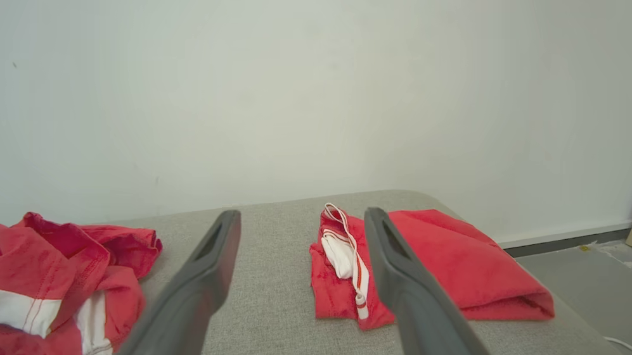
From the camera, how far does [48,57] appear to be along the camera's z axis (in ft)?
1.813

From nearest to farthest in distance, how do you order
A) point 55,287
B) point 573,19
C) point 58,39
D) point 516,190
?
point 55,287, point 58,39, point 573,19, point 516,190

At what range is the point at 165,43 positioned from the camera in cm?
58.1

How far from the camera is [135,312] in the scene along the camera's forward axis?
9.25 inches

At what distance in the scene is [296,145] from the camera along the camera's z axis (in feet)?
2.225

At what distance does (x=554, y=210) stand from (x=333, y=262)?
84.9 centimetres

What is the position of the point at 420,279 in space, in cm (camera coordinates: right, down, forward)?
(2.6, 2.6, 7.6)

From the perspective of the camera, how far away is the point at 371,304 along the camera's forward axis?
0.835 feet

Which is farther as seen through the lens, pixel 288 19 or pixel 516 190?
pixel 516 190

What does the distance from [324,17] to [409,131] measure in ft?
0.962

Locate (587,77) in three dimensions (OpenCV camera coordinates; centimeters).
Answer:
(64.6, -23.8, 74.2)

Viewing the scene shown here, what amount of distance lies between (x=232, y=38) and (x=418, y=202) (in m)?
0.450

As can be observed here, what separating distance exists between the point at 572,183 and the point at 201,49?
3.216ft

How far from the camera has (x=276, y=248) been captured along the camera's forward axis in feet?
1.216

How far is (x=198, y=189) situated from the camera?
67.1 centimetres

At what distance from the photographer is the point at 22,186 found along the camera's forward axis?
606mm

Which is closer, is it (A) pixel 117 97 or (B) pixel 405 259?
(B) pixel 405 259

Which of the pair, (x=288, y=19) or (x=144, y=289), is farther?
(x=288, y=19)

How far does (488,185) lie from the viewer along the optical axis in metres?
0.790

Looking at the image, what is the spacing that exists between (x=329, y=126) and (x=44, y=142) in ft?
1.861

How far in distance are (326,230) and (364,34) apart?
1.475 ft

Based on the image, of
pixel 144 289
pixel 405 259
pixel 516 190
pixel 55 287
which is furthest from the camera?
pixel 516 190

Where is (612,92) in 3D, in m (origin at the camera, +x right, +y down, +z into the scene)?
(0.738, -0.214, 0.768)
